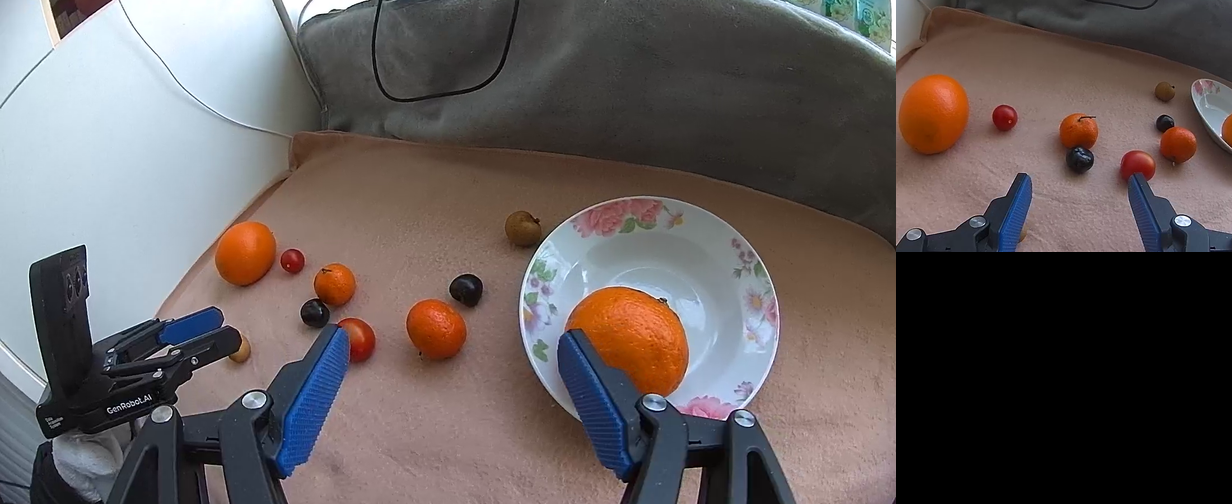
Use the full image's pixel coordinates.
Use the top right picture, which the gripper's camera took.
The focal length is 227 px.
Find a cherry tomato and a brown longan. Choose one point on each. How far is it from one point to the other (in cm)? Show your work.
Cherry tomato: pixel (1005, 117), depth ~ 20.0 cm
Brown longan: pixel (1165, 91), depth ~ 30.5 cm
Gap across the image ~ 19.4 cm
Depth gap = 30.5 - 20.0 = 10.5 cm
Distance = sqrt(gap across the image**2 + depth gap**2) = sqrt(19.4**2 + 10.5**2) = 22.1 cm
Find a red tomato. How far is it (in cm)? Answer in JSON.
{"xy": [1138, 165], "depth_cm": 19.2}
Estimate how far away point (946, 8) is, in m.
0.278
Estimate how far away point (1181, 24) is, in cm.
32.6
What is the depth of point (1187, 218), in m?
0.075
